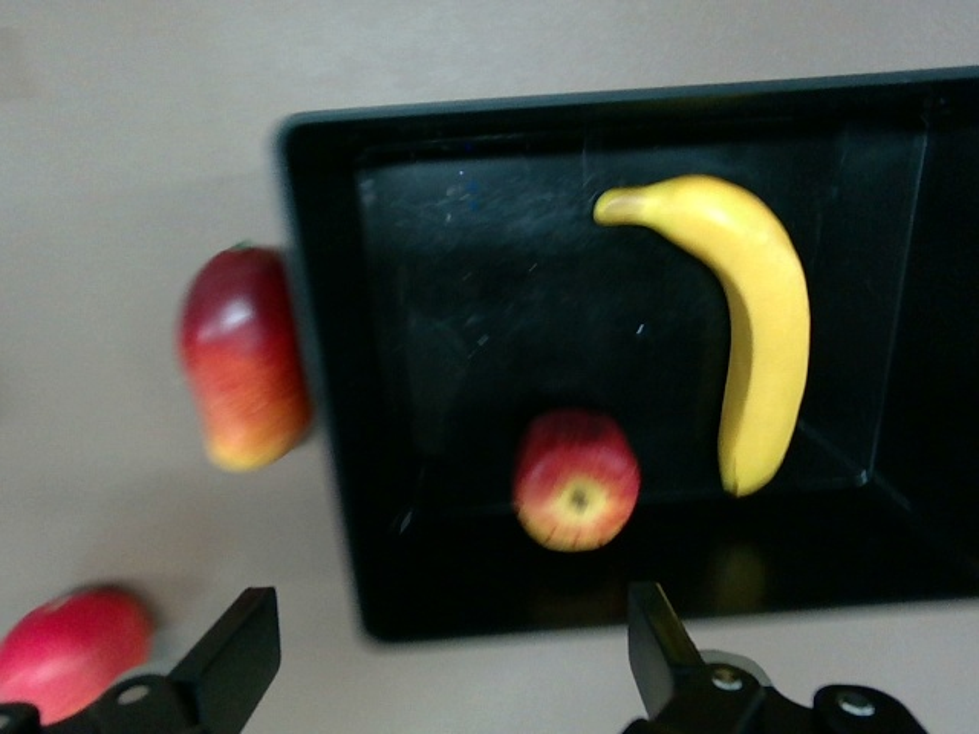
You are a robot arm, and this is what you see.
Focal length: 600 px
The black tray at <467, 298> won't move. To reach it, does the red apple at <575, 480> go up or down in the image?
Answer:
Up
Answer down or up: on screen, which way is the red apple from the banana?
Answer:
Down
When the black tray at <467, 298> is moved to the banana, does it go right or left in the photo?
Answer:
Right
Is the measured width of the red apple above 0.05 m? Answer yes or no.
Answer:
Yes
